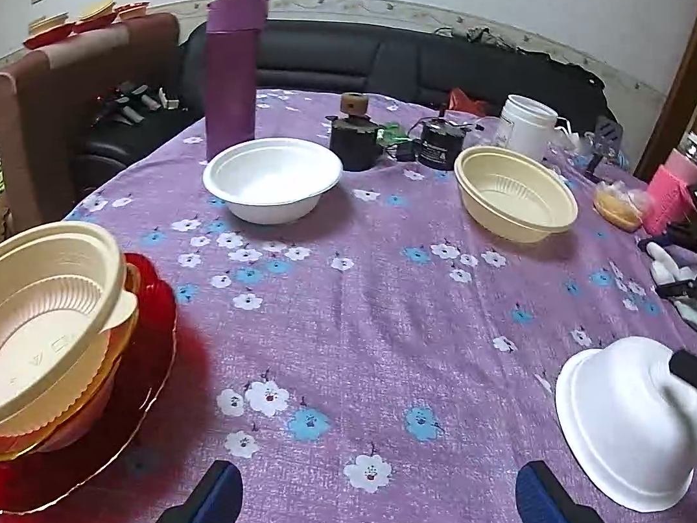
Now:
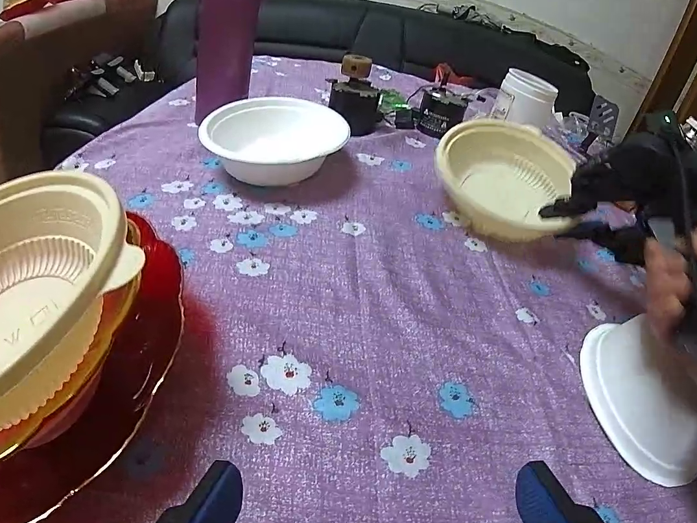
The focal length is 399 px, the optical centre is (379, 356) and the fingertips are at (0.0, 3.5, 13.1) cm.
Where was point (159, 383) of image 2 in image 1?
[151, 402]
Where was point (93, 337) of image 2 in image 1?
[101, 363]
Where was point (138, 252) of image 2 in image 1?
[132, 297]
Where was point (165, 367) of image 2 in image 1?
[157, 390]
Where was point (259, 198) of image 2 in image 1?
[259, 235]
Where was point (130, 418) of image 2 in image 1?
[126, 429]
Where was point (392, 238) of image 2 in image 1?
[378, 272]
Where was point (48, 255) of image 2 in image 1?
[67, 292]
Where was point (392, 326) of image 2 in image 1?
[367, 356]
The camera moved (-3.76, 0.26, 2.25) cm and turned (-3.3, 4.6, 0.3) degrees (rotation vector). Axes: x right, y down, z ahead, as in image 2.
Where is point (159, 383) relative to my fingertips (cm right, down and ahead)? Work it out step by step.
Match in image 1: (151, 402)
Lens distortion: too large to triangulate
Depth by eye: about 14.0 cm
Right of the camera: about -8.7 cm
Down from the camera: about 1.1 cm
From the fingertips = (right, down, depth) - fingertips = (-8.7, 1.1, 14.0) - (0.0, 3.5, 13.1) = (-8.7, -2.4, 0.9) cm
Between the fingers? no
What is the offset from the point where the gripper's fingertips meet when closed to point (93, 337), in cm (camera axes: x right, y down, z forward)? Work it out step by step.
Match in image 1: (101, 363)
Lens distortion: too large to triangulate
Depth by eye: about 11.2 cm
Right of the camera: about -9.9 cm
Down from the camera: about -0.6 cm
From the fingertips = (right, down, depth) - fingertips = (-9.9, -0.6, 11.2) - (0.0, 3.5, 13.1) = (-9.9, -4.1, -1.9) cm
Between the fingers? no
